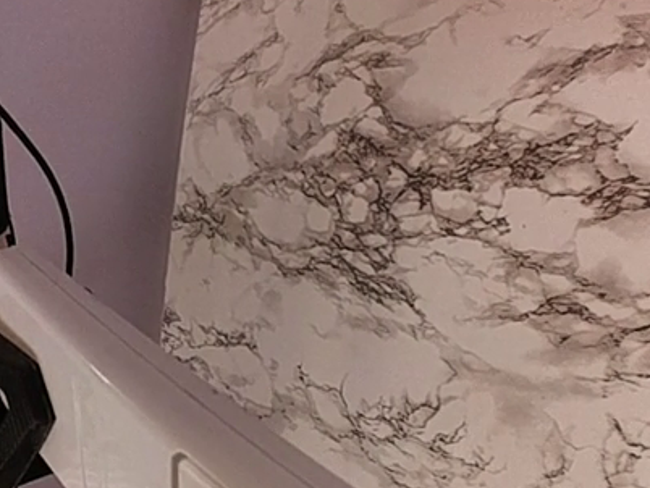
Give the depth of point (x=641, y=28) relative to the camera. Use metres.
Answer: 0.297 m
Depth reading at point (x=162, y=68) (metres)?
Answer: 0.713 m
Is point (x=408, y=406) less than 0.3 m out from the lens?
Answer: nope
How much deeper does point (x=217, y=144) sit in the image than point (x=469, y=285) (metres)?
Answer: 0.231 m
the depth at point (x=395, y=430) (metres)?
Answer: 0.403 m
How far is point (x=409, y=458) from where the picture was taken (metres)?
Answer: 0.391 m
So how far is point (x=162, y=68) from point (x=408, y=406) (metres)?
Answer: 0.554 m
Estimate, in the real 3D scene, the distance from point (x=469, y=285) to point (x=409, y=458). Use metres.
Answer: 0.135 m
